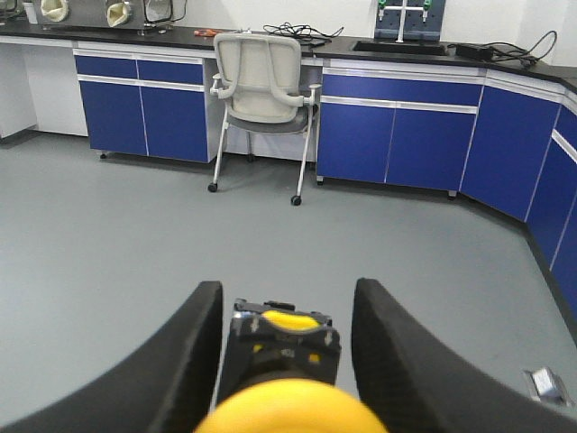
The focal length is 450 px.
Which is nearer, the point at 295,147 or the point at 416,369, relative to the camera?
the point at 416,369

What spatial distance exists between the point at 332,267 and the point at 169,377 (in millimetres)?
1856

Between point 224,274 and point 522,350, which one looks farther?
point 224,274

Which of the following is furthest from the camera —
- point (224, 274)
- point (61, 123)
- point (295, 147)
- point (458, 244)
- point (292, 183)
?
point (61, 123)

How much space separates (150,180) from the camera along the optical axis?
2635mm

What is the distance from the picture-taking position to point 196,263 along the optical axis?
1896 millimetres

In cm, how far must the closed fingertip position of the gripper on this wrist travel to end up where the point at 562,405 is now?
156.1

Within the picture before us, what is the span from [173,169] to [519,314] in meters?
2.045

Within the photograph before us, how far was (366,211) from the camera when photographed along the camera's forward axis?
7.793 ft

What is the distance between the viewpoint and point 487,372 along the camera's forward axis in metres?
1.427

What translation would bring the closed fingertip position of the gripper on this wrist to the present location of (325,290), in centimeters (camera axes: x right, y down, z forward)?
(15.1, 31.6, 163.5)

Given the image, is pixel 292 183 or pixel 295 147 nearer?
pixel 292 183

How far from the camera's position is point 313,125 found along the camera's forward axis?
2.541 m

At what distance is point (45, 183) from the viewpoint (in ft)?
8.413

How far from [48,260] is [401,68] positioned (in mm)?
1853

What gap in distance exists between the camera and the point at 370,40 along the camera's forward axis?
9.159ft

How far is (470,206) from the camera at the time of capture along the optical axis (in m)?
2.478

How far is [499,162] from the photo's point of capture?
221.3 centimetres

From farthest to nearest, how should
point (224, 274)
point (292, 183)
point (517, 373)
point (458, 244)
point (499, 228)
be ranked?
point (292, 183)
point (499, 228)
point (458, 244)
point (224, 274)
point (517, 373)

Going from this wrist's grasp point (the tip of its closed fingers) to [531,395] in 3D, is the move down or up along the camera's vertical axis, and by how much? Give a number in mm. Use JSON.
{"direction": "down", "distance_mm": 548}

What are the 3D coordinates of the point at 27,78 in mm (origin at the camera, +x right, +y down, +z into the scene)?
(-1787, -865, 3108)

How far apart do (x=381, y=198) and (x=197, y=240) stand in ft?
3.524

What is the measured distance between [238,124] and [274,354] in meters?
2.361

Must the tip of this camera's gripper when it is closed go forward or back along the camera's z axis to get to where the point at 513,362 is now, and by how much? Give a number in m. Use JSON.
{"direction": "forward", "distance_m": 1.349}

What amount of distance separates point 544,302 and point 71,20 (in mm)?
2864

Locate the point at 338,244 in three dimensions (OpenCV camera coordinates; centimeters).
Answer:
(24.0, 19.4, 206.4)

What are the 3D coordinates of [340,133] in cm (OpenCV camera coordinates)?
(29.5, -38.5, 245.0)
